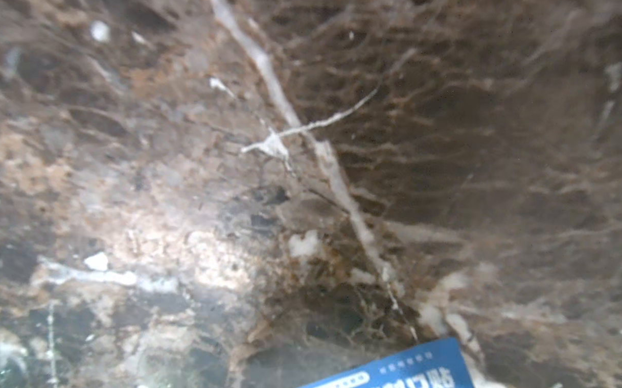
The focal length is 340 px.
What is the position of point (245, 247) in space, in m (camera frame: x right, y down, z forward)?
(-0.018, 0.014, 0.095)

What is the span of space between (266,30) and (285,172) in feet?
0.100

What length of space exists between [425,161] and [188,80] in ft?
0.197

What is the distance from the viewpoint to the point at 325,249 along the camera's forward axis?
0.306 ft

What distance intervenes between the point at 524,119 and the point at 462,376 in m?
0.070

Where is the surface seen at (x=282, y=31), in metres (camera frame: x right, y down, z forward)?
(-0.006, -0.034, 0.079)

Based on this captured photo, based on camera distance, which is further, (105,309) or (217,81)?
(105,309)

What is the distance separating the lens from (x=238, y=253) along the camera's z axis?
0.096 metres

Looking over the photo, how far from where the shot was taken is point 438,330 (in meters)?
0.097

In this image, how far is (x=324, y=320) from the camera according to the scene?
0.100m

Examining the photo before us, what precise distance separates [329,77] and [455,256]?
5.4cm

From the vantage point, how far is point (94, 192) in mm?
94

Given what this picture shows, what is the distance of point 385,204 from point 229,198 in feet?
0.135

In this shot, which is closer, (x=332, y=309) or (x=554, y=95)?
(x=554, y=95)

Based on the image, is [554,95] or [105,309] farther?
[105,309]

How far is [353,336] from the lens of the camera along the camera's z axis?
0.100m

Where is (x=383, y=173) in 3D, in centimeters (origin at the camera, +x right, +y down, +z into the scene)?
(1.8, -0.4, 8.6)

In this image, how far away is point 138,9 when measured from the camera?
0.081 metres

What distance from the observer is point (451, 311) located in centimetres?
9.5

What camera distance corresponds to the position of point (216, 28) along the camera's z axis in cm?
8.1

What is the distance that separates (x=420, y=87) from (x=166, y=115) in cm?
6.1
